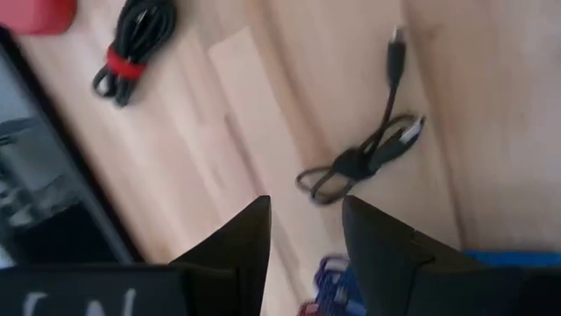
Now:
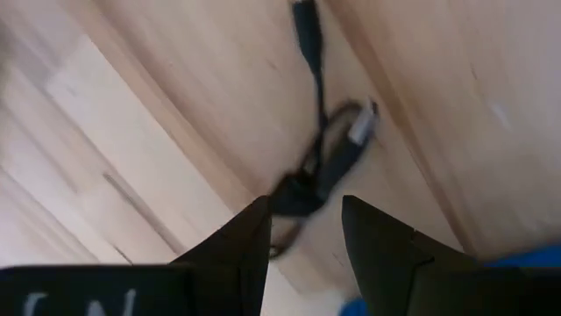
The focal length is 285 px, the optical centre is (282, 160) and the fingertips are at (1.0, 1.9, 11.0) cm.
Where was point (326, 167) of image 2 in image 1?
[378, 152]
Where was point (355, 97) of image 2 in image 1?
[412, 111]
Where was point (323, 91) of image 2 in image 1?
[393, 102]
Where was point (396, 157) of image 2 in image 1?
[430, 159]
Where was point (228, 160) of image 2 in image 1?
[313, 129]
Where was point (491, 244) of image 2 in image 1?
[482, 242]
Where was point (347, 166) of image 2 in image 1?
[394, 156]
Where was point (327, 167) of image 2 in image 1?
[378, 152]
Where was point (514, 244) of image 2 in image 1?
[500, 247]
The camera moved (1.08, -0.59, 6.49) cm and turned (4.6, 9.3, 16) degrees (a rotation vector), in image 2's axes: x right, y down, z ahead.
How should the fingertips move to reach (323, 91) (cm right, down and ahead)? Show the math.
Match in image 1: (393, 102)
Lens distortion: small
Corrected for the turn = (393, 102) rotated by (-4.6, -9.3, -16) degrees = (326, 107)
Disparity in y = 107 − 91 = 16 px
Pixels from centre = 107 − 160 = -53 px
Depth = (focal length × move down − pixels from centre × move ahead) / disparity = (285 × (-0.59) − (-53) × 6.49) / 16 = (-168.15 − (-343.97)) / 16 = 175.82 / 16 = 11.0 cm
Right of the camera = (x − centre x) × depth / focal length = (323 − 282) × 11.0 / 285 = 1.6 cm
Down from the camera = (y − centre y) × depth / focal length = (91 − 160) × 11.0 / 285 = -2.7 cm
From the fingertips = (right, down, depth) − fingertips = (1.6, -2.7, 11.0) − (1.0, 1.9, 11.0) = (0.6, -4.6, 0.0) cm
Would the fingertips close on that exact spot? no
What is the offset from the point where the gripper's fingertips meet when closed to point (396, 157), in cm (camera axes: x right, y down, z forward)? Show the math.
Match in image 1: (430, 159)
Lens distortion: small
Corrected for the turn = (430, 159) rotated by (-4.6, -9.3, -16) degrees = (373, 149)
Disparity in x = 373 − 396 = -23 px
Pixels from centre = 373 − 282 = 91 px
Depth = (focal length × move right − pixels from centre × move ahead) / disparity = (285 × 1.08 − 91 × 6.49) / (-23) = (307.8 − 590.59) / (-23) = -282.79 / (-23) = 12.3 cm
Right of the camera = (x − centre x) × depth / focal length = (396 − 282) × 12.3 / 285 = 4.9 cm
Down from the camera = (y − centre y) × depth / focal length = (157 − 160) × 12.3 / 285 = -0.1 cm
From the fingertips = (right, down, depth) − fingertips = (4.9, -0.1, 12.3) − (1.0, 1.9, 11.0) = (3.9, -2.0, 1.3) cm
Would the fingertips close on that exact spot? no
